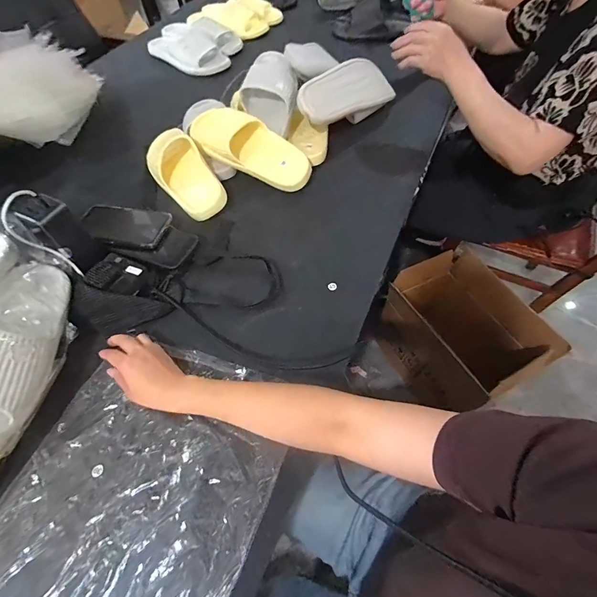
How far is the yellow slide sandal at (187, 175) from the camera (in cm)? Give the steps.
Edge pixels: (158, 135), (212, 217)
Real span ≈ 18.6 cm
Span in the image = √((212 - 158)² + (217 - 135)²) = 98 px
Focal length ≈ 340 px
Distance = focal length · real span / span in the image = 340 · 18.6 / 98 = 64.5 cm
